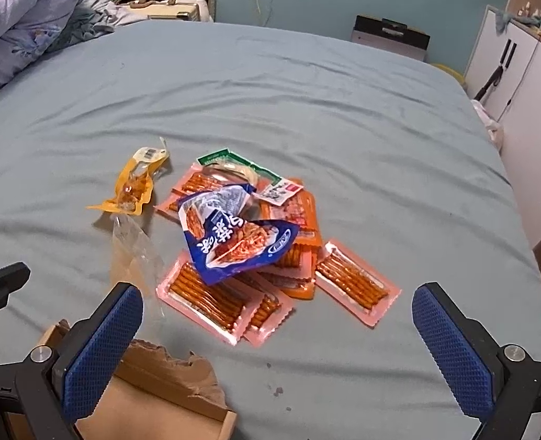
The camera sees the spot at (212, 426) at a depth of 28.6 cm.
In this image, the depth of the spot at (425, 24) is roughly 172.8 cm.
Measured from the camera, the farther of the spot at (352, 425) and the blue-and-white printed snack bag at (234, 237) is the blue-and-white printed snack bag at (234, 237).
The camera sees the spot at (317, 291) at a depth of 41.0 cm.
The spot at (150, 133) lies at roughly 59.2 cm from the camera.
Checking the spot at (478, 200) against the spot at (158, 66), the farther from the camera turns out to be the spot at (158, 66).
